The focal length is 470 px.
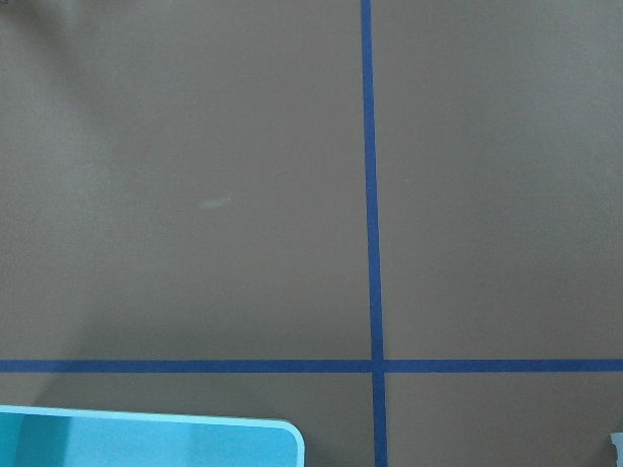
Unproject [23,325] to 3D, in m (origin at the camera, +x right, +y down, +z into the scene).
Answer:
(-0.250, 0.080, 0.410)

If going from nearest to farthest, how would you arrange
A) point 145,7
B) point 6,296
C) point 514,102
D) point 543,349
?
point 543,349 → point 6,296 → point 514,102 → point 145,7

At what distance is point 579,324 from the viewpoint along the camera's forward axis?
395 mm

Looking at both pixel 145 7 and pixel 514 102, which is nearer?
pixel 514 102

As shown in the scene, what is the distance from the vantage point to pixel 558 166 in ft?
1.420

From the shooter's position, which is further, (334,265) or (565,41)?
(565,41)

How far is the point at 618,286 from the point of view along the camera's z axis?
0.402 meters

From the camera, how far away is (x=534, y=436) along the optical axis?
1.228ft

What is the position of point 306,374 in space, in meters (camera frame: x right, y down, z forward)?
(-0.004, 0.118, 0.393)

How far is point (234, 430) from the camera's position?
15.00 inches

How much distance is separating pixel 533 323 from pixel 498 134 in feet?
0.581

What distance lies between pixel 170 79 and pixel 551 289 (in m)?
0.407

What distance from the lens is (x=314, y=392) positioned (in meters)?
0.389

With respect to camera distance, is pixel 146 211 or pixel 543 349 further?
pixel 146 211

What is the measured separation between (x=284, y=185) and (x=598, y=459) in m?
0.344

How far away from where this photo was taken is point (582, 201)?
1.389 ft

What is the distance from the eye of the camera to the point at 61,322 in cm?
41.0

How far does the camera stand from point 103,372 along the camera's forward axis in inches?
15.68

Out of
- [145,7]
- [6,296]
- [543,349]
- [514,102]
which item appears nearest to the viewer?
[543,349]

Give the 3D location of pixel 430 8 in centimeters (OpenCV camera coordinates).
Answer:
(12.2, -23.1, 48.2)

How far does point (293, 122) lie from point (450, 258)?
0.195m

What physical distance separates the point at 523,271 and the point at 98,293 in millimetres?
373

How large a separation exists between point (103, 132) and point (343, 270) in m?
0.268
